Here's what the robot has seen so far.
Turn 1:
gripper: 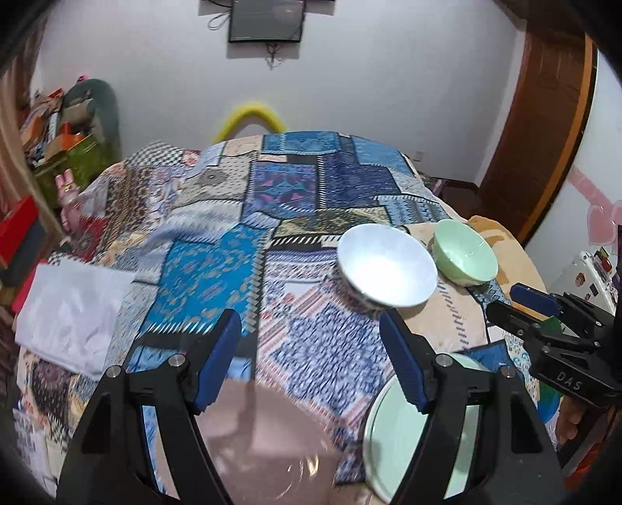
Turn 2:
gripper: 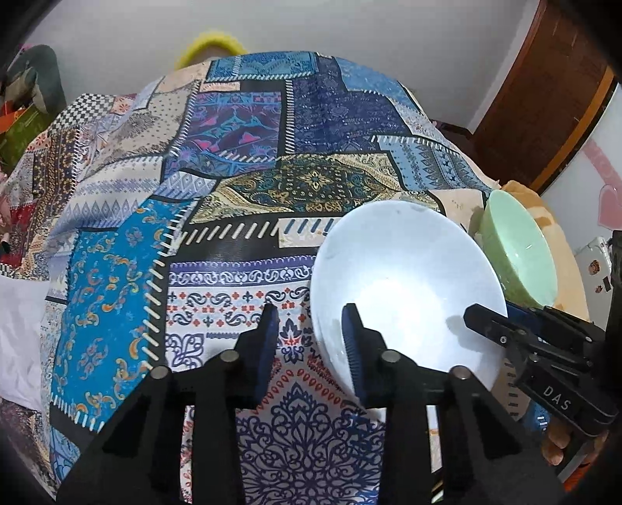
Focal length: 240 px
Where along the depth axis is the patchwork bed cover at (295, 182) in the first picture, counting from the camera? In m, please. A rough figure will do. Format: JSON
{"estimate_m": 0.64}
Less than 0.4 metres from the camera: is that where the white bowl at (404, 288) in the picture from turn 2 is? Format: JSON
{"estimate": true}
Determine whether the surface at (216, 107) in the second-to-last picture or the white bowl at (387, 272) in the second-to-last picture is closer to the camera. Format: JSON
{"estimate": "white bowl at (387, 272) in the second-to-last picture"}
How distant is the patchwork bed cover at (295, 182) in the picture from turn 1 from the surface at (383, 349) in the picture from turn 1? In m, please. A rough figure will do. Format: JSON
{"estimate_m": 0.51}
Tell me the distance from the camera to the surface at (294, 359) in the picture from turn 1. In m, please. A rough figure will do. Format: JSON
{"estimate_m": 0.25}
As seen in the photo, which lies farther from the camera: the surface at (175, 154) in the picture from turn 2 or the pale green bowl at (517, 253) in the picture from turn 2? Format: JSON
{"estimate": "surface at (175, 154) in the picture from turn 2"}
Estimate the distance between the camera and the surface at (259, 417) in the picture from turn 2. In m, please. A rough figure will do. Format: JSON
{"estimate_m": 0.12}
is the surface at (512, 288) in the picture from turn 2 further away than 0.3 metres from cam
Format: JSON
{"estimate": false}
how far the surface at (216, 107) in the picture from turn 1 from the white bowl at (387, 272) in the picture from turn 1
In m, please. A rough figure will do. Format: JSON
{"estimate_m": 1.37}
